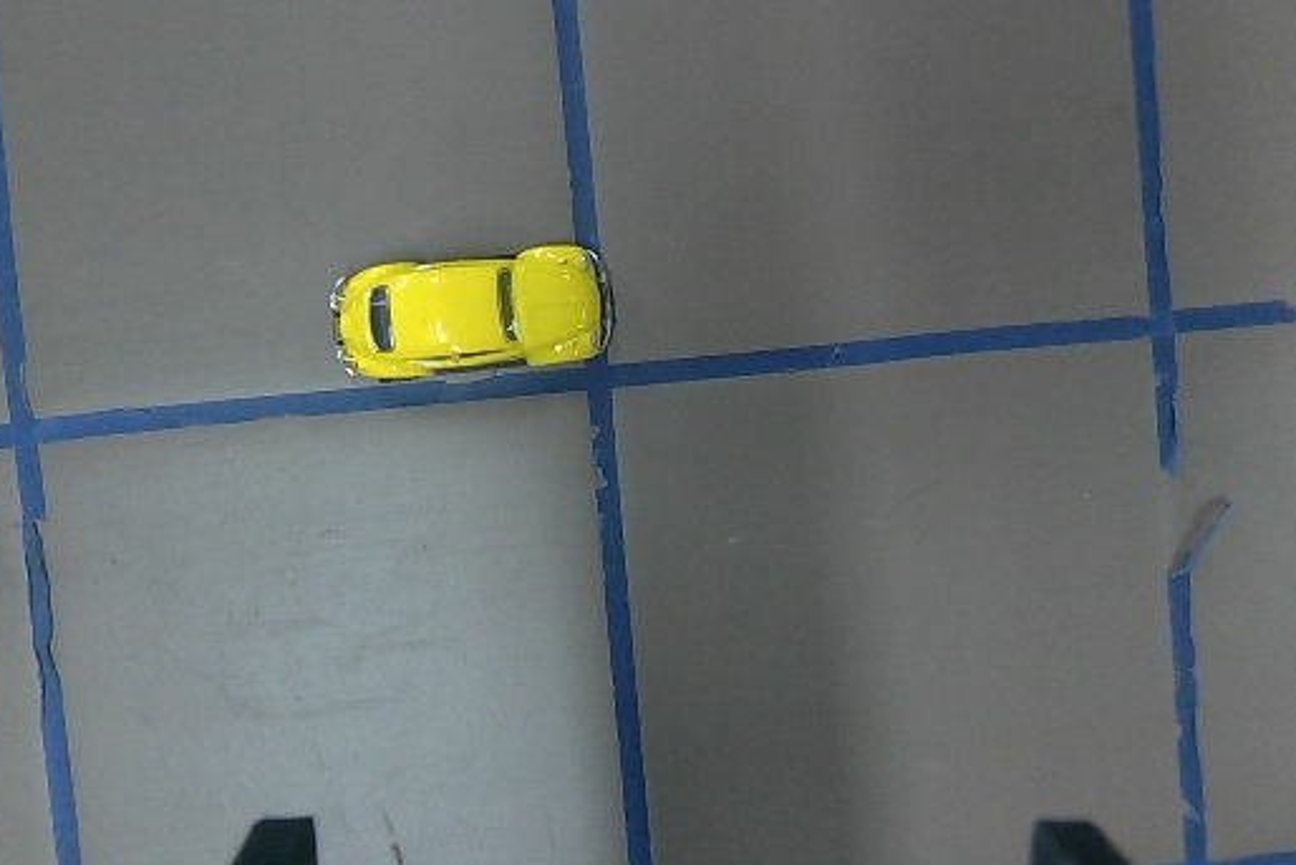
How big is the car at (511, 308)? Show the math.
Actual size ≈ 11.3 cm
Edges: (333, 326), (611, 299)
Size in pixels = √((611 - 333)² + (326 - 299)²) = 279 px
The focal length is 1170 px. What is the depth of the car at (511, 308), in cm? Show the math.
Depth = focal length × actual size / size in pixels = 1170 × 11.3 / 279 = 47.4 cm
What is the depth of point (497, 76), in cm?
48.9
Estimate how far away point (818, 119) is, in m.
0.493
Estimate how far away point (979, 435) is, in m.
0.499
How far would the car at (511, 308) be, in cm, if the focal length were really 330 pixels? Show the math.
Depth = focal length × actual size / size in pixels = 330 × 11.3 / 279 = 13.4 cm
